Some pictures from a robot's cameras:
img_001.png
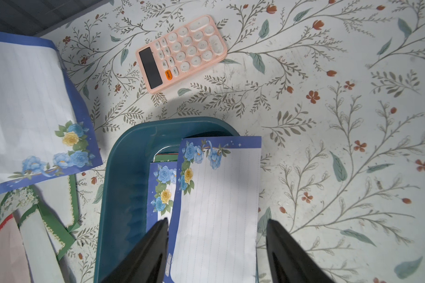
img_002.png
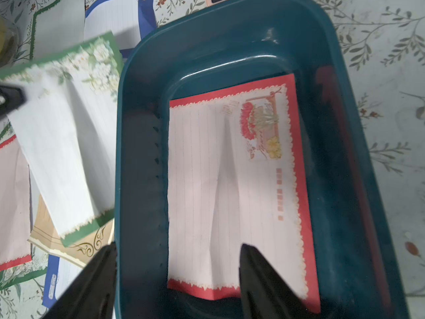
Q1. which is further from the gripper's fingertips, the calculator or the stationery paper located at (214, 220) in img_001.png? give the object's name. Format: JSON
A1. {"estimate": "calculator"}

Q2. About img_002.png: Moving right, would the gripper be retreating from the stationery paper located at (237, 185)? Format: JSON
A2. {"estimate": false}

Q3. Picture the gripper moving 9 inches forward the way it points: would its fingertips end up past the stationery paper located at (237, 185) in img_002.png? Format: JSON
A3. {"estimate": true}

